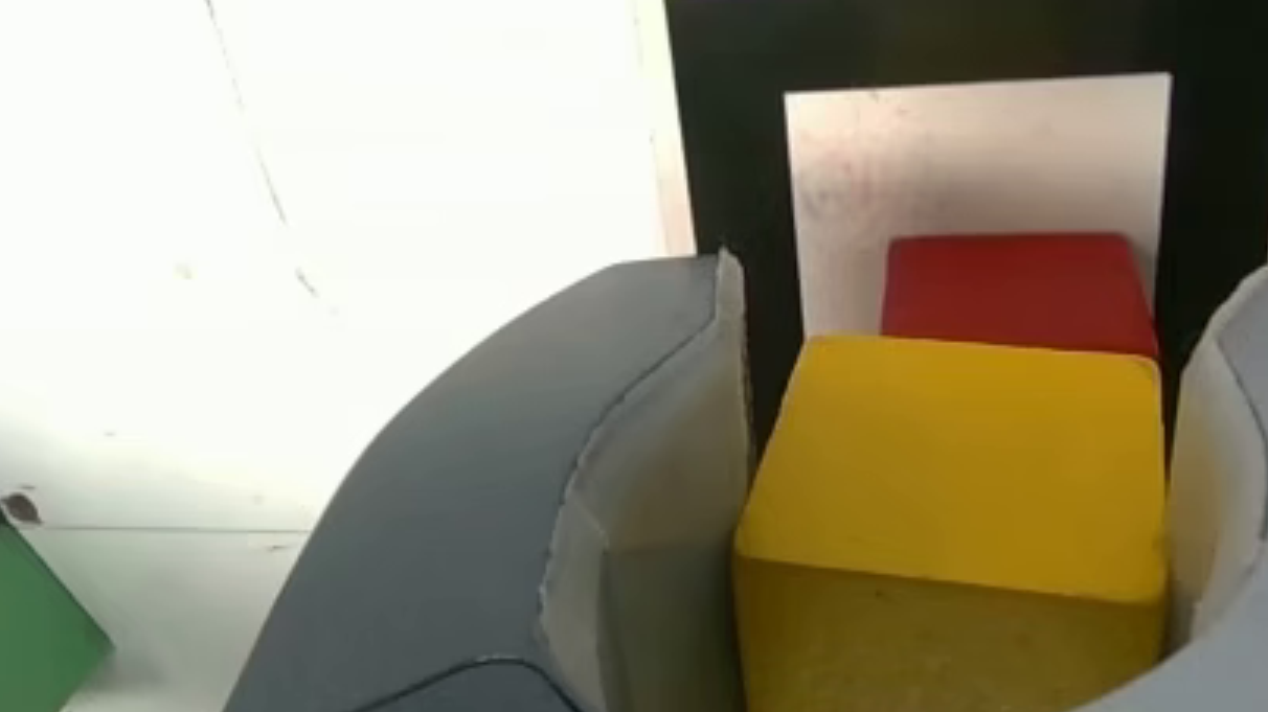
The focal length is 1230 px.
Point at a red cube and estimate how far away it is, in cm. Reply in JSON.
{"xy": [961, 286], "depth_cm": 19.5}
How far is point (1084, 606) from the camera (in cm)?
10.8
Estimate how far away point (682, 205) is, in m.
0.215
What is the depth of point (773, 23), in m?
0.197
